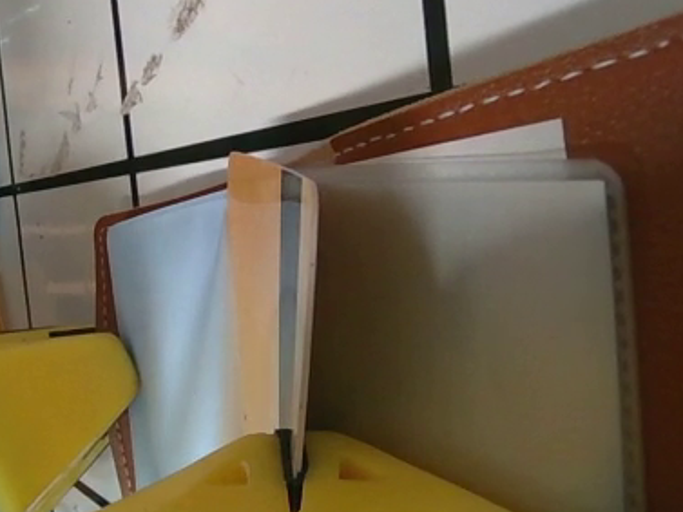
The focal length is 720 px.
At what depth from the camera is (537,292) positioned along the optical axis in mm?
79

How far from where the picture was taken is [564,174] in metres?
0.075

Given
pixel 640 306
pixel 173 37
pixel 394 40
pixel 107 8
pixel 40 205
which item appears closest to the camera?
pixel 640 306

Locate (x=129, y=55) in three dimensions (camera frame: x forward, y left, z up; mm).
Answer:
(167, 51, 49)

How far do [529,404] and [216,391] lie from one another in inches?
2.67

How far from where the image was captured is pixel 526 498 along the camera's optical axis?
0.084 m

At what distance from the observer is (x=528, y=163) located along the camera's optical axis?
7.9cm

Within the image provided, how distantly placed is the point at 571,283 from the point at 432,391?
0.024m

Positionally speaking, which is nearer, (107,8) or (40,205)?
(107,8)

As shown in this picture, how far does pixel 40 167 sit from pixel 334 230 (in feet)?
0.518

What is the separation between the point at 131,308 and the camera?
0.158 meters

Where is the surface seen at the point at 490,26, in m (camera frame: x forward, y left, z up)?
(0.091, -0.019, 0.029)

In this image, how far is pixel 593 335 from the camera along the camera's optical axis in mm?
75

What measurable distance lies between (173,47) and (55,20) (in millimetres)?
71

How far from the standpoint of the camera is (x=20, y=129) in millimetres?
235

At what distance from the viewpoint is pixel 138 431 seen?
0.162 m

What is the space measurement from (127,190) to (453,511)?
0.425 ft

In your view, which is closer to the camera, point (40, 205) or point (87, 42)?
point (87, 42)

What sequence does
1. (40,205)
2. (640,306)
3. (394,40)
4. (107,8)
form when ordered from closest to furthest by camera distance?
(640,306) < (394,40) < (107,8) < (40,205)

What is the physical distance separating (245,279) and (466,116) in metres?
0.045

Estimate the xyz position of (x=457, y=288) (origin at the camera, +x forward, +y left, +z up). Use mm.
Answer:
(87, -14, -4)

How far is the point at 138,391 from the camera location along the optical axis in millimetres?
160
